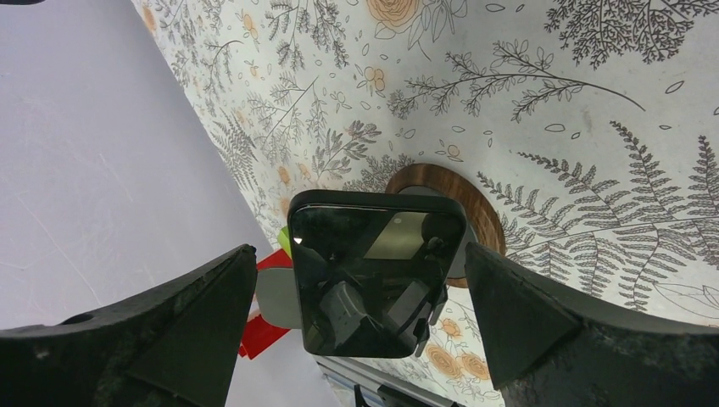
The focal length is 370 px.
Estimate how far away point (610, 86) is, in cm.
14.2
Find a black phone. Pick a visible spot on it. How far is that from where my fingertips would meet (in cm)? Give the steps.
Where the fingertips would meet: at (361, 252), depth ≈ 14.9 cm
Black phone: at (376, 242), depth ≈ 14.9 cm
Ahead = object depth - fingertip depth = 14.9 - 14.9 = 0.0 cm
Right of the fingertips ≈ 0.6 cm
Down from the fingertips ≈ -0.4 cm
Total distance = √(ahead² + right² + down²) = √(0.0² + 0.6² + (-0.4)²) = 0.7 cm
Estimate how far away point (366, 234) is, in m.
0.15
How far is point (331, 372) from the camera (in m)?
0.62
